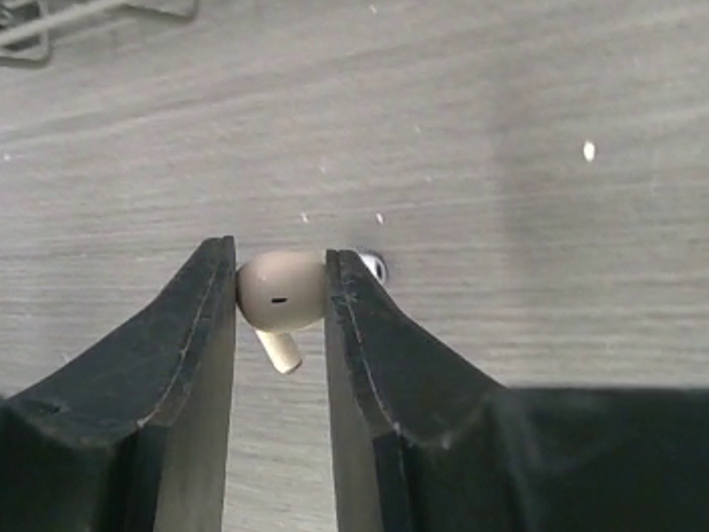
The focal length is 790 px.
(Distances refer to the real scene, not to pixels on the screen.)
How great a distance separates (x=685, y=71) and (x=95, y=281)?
0.278m

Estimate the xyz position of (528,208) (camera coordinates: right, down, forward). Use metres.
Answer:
(0.057, -0.019, 0.265)

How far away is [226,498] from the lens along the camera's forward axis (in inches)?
13.81

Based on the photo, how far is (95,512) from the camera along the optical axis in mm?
53

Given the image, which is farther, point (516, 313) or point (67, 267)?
point (67, 267)

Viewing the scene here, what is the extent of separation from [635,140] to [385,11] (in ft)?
0.329

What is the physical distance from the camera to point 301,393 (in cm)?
32.3

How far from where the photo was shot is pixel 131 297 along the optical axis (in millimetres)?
371

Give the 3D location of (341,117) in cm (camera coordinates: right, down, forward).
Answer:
(-0.5, -5.7, 29.9)

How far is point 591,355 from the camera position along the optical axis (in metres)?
0.260

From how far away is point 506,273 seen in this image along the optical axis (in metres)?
0.272

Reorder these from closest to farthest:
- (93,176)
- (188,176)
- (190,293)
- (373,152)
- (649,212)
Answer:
(190,293) < (649,212) < (373,152) < (188,176) < (93,176)

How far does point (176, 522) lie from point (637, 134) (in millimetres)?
202

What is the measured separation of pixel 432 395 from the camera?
83 millimetres

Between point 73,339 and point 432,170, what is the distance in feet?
0.716

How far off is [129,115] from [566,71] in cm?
20.4

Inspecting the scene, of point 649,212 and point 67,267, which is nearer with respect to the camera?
point 649,212

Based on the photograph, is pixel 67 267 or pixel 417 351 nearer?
pixel 417 351

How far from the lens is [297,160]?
312 millimetres

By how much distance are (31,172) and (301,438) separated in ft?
0.675

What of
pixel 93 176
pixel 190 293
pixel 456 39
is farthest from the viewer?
pixel 93 176

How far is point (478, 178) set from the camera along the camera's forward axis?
273mm

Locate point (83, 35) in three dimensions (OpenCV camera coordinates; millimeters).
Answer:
(-134, -114, 371)
